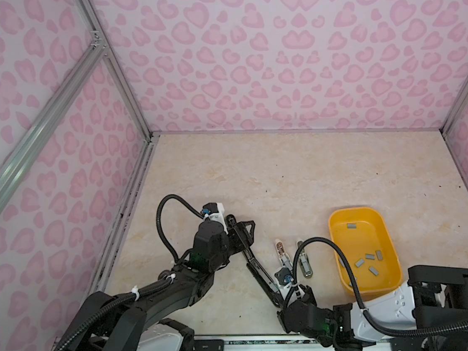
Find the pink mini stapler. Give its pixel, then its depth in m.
(278, 243), 0.869 m
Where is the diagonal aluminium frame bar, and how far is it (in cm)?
(38, 131), 69.2 cm
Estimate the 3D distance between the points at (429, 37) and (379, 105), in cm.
28.4
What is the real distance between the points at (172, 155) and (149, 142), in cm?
13.4
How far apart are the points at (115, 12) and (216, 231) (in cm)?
70.9
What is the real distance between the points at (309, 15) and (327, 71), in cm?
20.4
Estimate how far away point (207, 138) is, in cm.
122.8
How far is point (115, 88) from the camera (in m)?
1.065
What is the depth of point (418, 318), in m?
0.457
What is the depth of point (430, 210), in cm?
100.9
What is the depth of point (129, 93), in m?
1.106
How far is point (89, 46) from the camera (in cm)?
91.5
